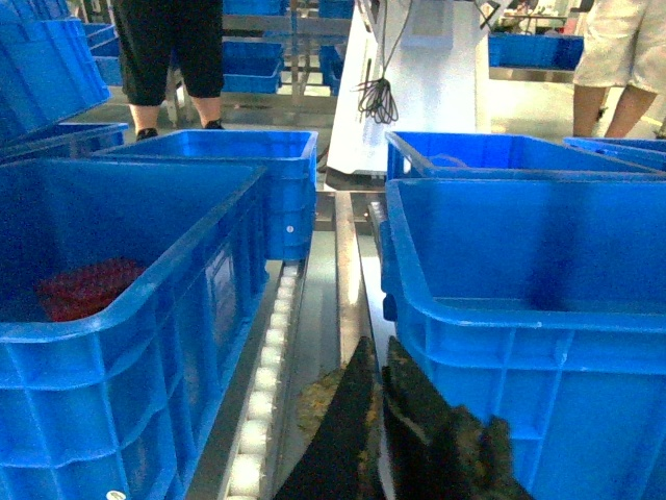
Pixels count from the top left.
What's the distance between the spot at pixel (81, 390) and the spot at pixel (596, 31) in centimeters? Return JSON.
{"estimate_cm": 215.5}
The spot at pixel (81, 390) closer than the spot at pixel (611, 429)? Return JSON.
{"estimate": true}
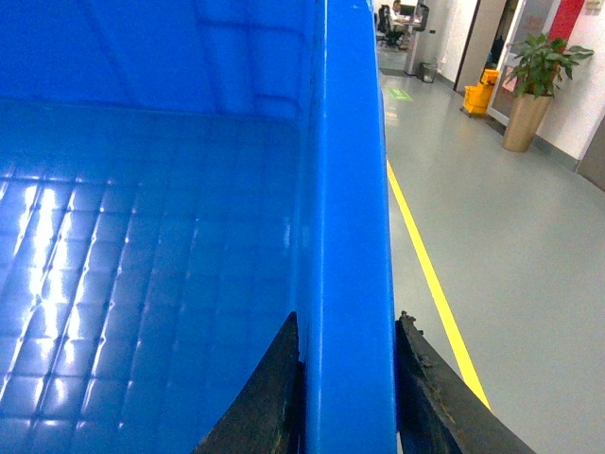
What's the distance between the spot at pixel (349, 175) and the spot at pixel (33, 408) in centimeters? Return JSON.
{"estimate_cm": 22.8}
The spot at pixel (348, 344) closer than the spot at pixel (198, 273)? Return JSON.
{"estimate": true}
